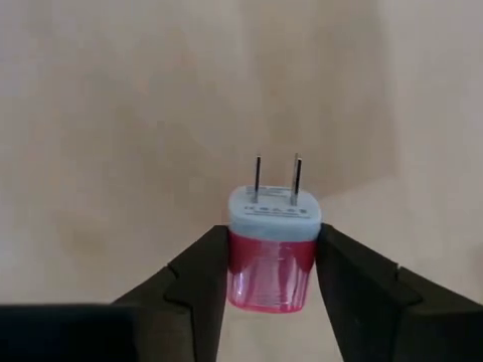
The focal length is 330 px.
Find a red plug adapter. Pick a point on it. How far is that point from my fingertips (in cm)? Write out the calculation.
Where the fingertips would meet: at (271, 240), depth ≈ 10.9 cm
Red plug adapter: at (274, 212), depth ≈ 9.8 cm
Ahead = object depth - fingertip depth = 9.8 - 10.9 = -1.1 cm
Right of the fingertips ≈ 0.0 cm
Down from the fingertips ≈ -1.0 cm
Total distance = √(ahead² + right² + down²) = √((-1.1)² + 0.0² + (-1.0)²) = 1.5 cm
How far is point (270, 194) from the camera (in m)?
0.110
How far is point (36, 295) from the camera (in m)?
0.135
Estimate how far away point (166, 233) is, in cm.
13.3
